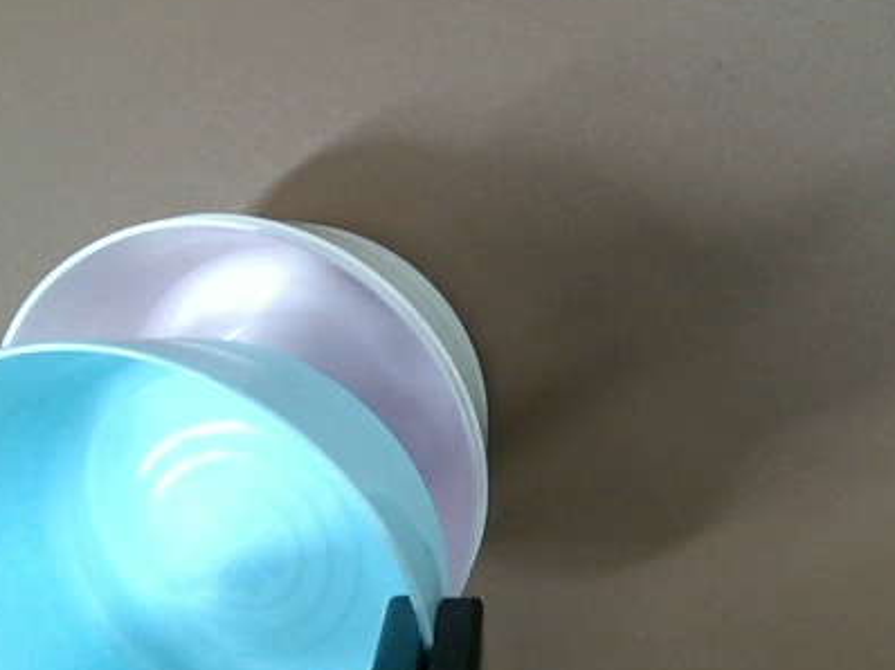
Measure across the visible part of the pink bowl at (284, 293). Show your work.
True size ~ 10.6 cm
Opposite edges: (94, 241), (487, 460)
Size in the image = sqrt((487 - 94)**2 + (460 - 241)**2) = 450 px
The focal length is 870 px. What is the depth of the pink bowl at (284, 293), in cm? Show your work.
Distance = focal length * true size / size in the image = 870 * 10.6 / 450 = 20.5 cm
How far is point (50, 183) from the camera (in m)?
0.238
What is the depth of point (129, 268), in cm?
21.4
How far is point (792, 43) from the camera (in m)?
0.188
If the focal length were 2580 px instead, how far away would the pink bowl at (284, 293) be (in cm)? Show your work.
Distance = focal length * true size / size in the image = 2580 * 10.6 / 450 = 60.8 cm
